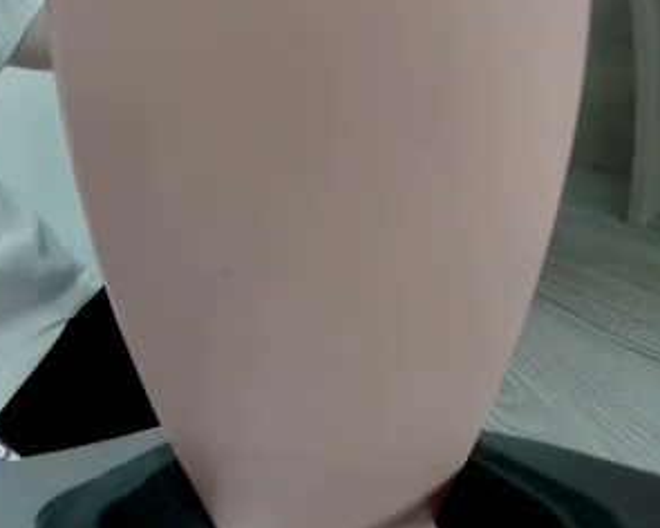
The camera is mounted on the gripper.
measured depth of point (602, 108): 11.6 inches
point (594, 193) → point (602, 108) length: 4.3 inches
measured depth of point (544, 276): 7.9 inches
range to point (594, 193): 11.3 inches
